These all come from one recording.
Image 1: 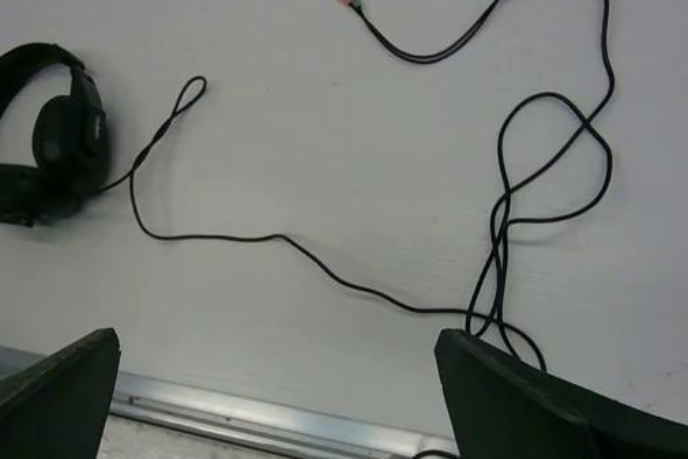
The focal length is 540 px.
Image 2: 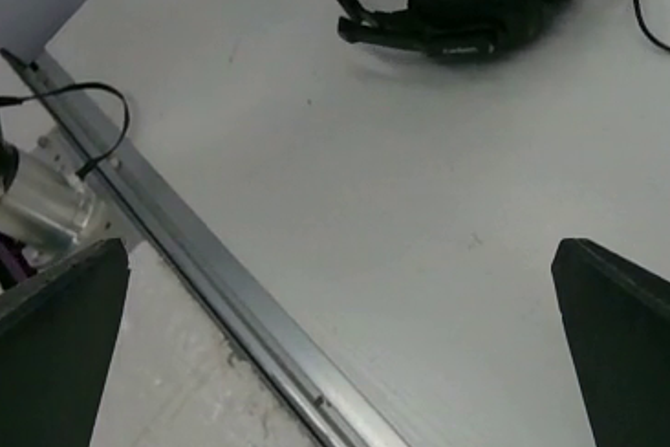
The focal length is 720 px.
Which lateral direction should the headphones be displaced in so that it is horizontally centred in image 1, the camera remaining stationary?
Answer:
right
